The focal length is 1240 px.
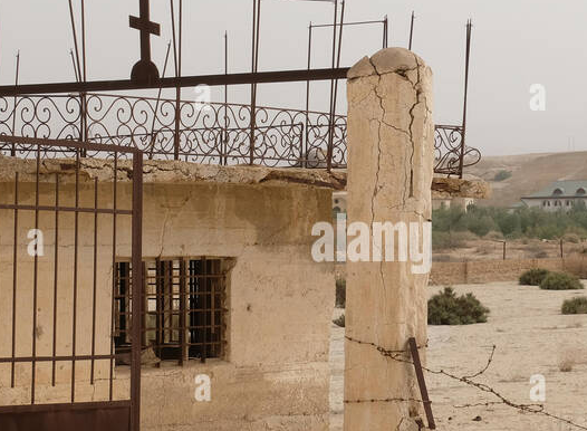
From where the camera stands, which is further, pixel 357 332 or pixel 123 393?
pixel 123 393

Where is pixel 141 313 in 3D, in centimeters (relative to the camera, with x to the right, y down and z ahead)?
(-123, 79, 1008)

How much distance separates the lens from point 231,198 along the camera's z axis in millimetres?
13019

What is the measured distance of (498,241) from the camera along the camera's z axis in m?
68.8

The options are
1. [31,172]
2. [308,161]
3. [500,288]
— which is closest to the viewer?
[31,172]

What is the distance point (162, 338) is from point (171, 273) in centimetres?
69

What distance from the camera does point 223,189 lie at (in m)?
12.9

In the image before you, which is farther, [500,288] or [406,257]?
[500,288]

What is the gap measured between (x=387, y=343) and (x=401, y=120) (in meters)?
1.41

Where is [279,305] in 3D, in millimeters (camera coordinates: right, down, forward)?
(-151, 979, 13470)

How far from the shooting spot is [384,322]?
25.3ft

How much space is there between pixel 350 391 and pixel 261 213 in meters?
5.66

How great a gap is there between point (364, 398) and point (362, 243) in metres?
0.97

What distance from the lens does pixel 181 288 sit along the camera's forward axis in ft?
42.0

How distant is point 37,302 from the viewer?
36.5 ft

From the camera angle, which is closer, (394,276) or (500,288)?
(394,276)

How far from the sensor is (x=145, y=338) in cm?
1286

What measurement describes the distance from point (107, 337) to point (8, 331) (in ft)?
3.23

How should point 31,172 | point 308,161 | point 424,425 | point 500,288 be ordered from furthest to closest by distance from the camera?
point 500,288, point 308,161, point 31,172, point 424,425

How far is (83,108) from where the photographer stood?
1015 centimetres

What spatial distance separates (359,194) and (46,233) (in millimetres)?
4514

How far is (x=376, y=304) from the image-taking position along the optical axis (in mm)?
7721

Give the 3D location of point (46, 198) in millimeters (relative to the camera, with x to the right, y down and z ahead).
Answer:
(-2228, -149, 11385)
